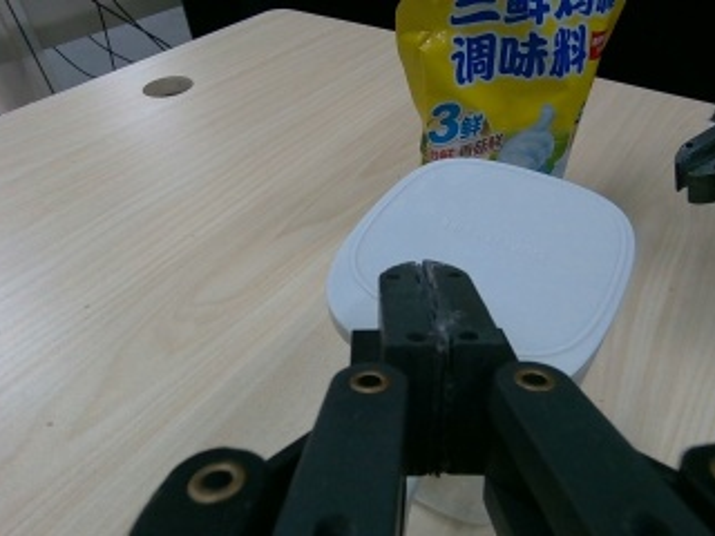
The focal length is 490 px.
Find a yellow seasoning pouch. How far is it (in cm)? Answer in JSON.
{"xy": [506, 77], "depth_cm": 23.1}
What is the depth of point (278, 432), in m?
0.218
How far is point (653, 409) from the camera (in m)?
0.227
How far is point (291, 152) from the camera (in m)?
0.381
